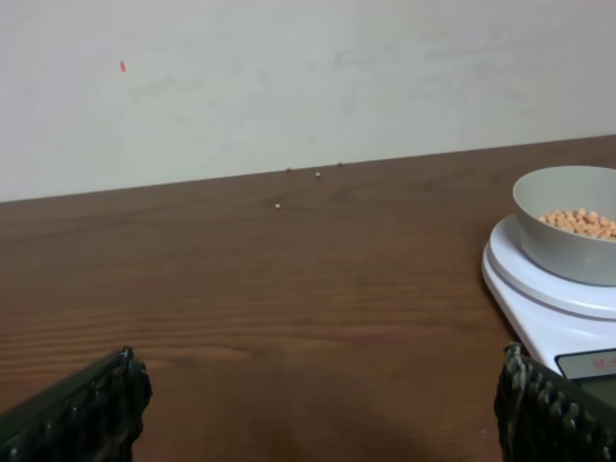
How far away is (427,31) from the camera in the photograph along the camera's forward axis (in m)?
0.524

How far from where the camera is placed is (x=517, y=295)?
0.995 ft

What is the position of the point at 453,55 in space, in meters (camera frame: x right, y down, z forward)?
(0.192, -0.231, 0.540)

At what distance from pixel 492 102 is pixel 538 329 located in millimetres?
399

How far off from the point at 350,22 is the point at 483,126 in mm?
239

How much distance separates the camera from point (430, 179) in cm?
54.1

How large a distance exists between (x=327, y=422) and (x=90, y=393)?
0.213 m

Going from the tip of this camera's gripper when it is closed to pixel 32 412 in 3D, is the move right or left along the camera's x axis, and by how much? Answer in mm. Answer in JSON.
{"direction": "left", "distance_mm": 46}

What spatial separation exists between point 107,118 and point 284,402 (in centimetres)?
46.5

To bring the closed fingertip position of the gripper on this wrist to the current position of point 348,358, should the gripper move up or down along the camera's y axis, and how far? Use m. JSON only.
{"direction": "down", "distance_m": 0.059}

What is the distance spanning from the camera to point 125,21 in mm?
509

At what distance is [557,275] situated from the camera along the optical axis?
29.5 cm

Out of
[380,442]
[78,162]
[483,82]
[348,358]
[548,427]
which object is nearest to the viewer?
[548,427]

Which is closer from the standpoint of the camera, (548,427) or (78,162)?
(548,427)

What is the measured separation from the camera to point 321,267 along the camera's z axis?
400 mm

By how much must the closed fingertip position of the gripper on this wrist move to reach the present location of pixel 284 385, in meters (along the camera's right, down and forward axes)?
(-0.019, 0.073, 0.194)

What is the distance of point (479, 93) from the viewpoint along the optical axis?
565mm

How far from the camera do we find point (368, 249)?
42.0 cm

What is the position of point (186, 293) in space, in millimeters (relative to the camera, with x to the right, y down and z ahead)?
(-111, 57, 390)

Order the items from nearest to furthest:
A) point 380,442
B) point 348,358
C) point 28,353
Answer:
point 380,442
point 348,358
point 28,353

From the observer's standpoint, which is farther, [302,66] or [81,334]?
[302,66]

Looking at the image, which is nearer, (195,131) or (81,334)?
(81,334)

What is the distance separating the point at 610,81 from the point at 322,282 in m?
0.519

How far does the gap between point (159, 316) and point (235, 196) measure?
8.91 inches

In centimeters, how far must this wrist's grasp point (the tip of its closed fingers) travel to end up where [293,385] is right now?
20.7

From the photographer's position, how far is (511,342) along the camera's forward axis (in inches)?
11.70

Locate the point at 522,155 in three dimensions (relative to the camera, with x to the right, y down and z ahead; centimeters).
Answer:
(30.4, -10.6, 57.4)
